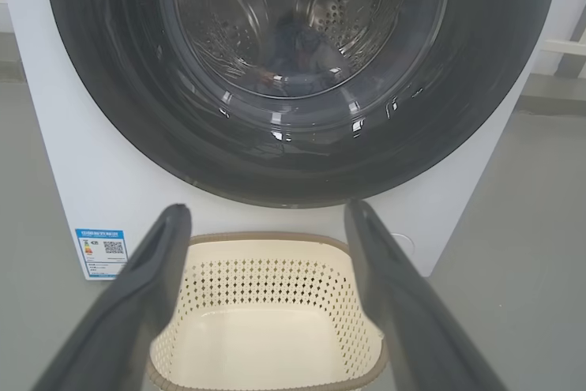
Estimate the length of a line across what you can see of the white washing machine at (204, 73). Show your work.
Actual size ≈ 53.4 cm
Edges: (26, 73), (526, 73)
Size in the image = 526 − 26 = 500 px
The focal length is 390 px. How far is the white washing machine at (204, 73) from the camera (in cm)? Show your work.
Distance = focal length × actual size ÷ size in the image = 390 × 53.4 ÷ 500 = 41.7 cm
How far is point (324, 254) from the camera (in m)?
0.57
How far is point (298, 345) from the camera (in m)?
0.56
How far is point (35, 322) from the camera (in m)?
0.54
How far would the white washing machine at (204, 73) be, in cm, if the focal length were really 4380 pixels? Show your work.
Distance = focal length × actual size ÷ size in the image = 4380 × 53.4 ÷ 500 = 467.8 cm
